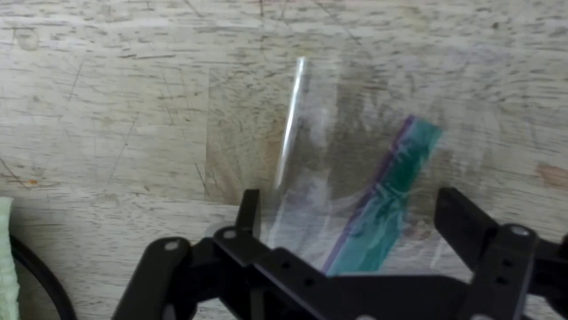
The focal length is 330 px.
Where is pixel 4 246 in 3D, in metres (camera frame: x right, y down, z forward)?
(-0.127, 0.038, 0.147)

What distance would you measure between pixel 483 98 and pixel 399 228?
7.1 cm

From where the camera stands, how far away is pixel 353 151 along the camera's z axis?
0.151m

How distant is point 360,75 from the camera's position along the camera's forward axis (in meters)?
0.141

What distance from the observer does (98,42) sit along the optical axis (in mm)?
140

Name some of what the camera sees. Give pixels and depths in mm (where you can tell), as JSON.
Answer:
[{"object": "transparent ziploc bag", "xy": [350, 160]}, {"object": "wooden table", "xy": [111, 111], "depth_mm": 148}]

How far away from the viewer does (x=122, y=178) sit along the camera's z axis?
0.516 feet

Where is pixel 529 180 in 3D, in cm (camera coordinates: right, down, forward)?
(11.4, 0.8, 15.3)

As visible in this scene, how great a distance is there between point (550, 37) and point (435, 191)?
3.11 inches

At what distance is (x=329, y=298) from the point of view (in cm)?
7.6

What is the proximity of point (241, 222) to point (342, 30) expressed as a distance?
0.292ft

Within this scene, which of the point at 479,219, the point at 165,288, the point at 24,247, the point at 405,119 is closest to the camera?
the point at 165,288

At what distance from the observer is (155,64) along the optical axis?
142 millimetres

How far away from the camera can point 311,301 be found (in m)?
0.076

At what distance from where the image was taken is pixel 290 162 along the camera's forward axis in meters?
0.153

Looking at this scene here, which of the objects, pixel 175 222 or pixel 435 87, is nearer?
pixel 435 87

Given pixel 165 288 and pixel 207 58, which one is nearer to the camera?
pixel 165 288

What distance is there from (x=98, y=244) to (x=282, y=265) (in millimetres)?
124
